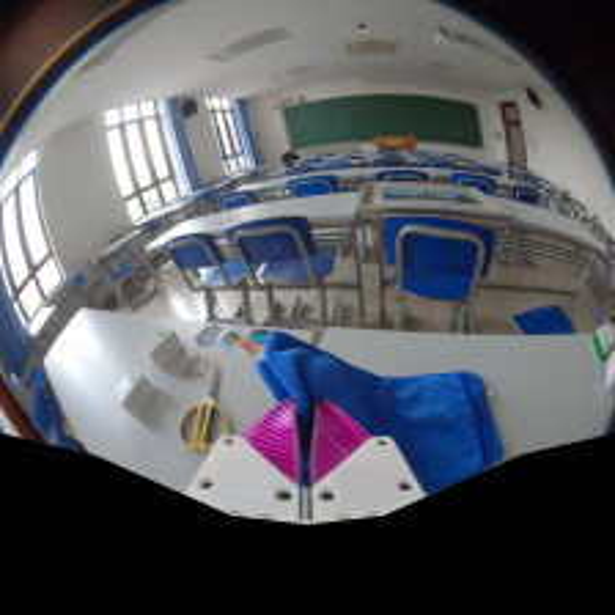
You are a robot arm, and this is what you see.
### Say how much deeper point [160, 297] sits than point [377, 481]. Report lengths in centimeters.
238

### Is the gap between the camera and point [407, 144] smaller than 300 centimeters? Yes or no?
No.

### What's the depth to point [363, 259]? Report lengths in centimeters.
219

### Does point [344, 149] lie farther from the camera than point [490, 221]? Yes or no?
Yes.

